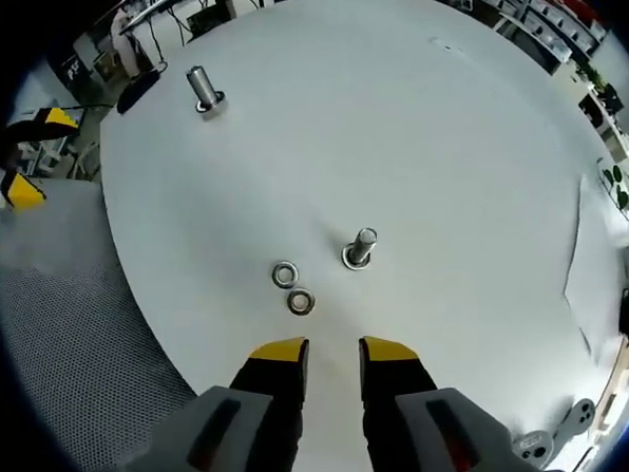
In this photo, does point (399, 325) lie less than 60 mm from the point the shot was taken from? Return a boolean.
False
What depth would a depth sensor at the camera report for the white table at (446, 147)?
About 180 mm
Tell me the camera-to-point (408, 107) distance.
About 196 mm
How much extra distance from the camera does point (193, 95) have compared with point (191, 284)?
About 71 mm
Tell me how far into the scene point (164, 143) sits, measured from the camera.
About 212 mm
